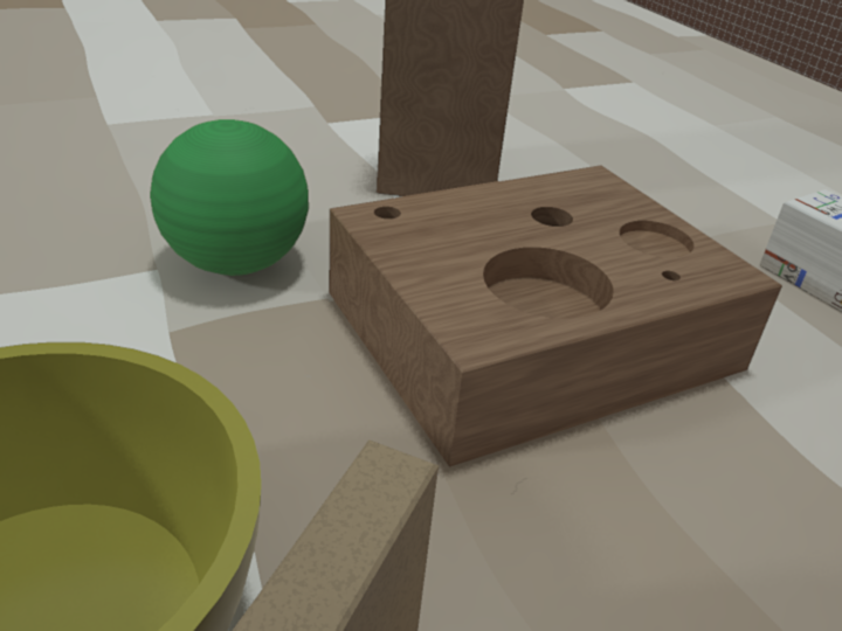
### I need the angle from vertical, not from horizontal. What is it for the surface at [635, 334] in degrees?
roughly 0 degrees

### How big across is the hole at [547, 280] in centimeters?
roughly 4.1 cm

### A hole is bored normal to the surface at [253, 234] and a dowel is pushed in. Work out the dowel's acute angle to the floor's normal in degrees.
roughly 90 degrees

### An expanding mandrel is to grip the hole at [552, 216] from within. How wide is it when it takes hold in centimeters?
roughly 1.5 cm

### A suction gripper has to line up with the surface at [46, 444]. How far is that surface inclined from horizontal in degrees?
roughly 72 degrees

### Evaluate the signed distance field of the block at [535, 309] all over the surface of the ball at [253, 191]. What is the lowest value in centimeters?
roughly 1.2 cm

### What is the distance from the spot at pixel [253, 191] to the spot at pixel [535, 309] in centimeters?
roughly 10.2 cm

